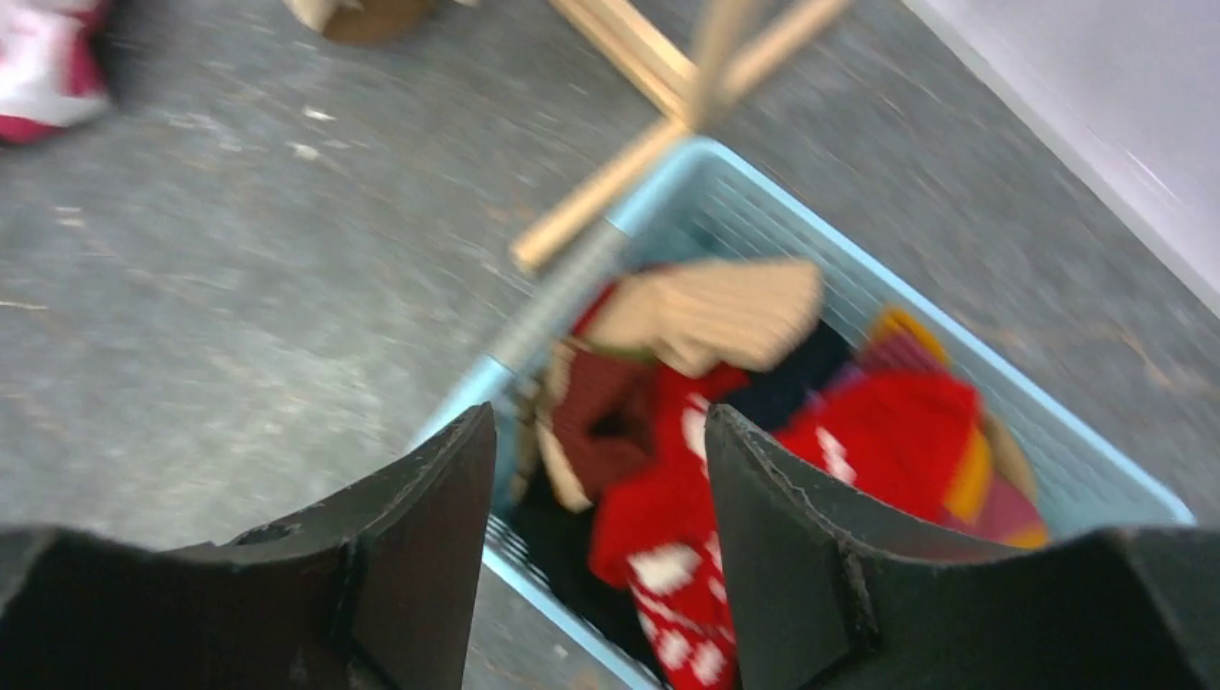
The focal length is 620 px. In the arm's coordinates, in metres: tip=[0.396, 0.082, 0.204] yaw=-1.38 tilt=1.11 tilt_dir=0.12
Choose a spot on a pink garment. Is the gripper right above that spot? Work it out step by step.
Pink garment: pixel (52, 86)
Going straight down, the gripper lands at: (566, 446)
Offset right in the picture ≈ -0.266 m
Offset up in the picture ≈ 0.186 m
Picture right, in the arm's axes = (cos(yaw), sin(yaw)) = (cos(-1.38), sin(-1.38)) = (0.190, -0.982)
Picture up, in the arm's axes = (-sin(yaw), cos(yaw)) = (0.982, 0.190)
Move = offset right × picture right + offset up × picture up = -0.266 × (0.190, -0.982) + 0.186 × (0.982, 0.190) = (0.132, 0.297) m
New position = tip + move = (0.396, 0.082) + (0.132, 0.297) = (0.528, 0.379) m
Distance to move = √(0.132² + 0.297²) = 0.325 m
Lined up (within 0.02 m)? 0.325 ≥ 0.02, so no
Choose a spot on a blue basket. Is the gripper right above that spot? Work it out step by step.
Blue basket: pixel (705, 209)
Going straight down, the gripper lands at: (566, 446)
Offset right in the picture ≈ 0.076 m
Offset up in the picture ≈ 0.128 m
Picture right, in the arm's axes = (cos(yaw), sin(yaw)) = (cos(-1.38), sin(-1.38)) = (0.190, -0.982)
Picture up, in the arm's axes = (-sin(yaw), cos(yaw)) = (0.982, 0.190)
Move = offset right × picture right + offset up × picture up = 0.076 × (0.190, -0.982) + 0.128 × (0.982, 0.190) = (0.140, -0.050) m
New position = tip + move = (0.396, 0.082) + (0.140, -0.050) = (0.536, 0.032) m
Distance to move = √(0.140² + (-0.050)²) = 0.149 m
Lined up (within 0.02 m)? 0.149 ≥ 0.02, so no
